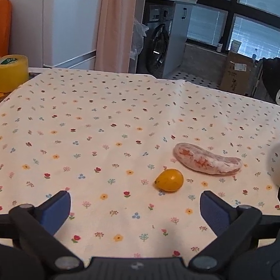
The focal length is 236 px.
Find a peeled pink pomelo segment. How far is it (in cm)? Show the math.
Location: (207, 162)
Edges: (203, 173), (209, 151)
Apparent size = √((209 - 203)² + (173 - 151)²) = 23 px
Actual size ≈ 2.7 cm
Depth = focal length · actual size / apparent size = 236 · 2.7 / 23 = 27.7 cm
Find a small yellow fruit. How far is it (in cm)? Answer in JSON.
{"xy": [169, 179], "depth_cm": 23.5}
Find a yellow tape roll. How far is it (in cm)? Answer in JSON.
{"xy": [8, 72], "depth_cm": 36.5}
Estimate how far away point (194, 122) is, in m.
0.368
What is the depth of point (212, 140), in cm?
33.4
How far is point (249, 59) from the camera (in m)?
2.215
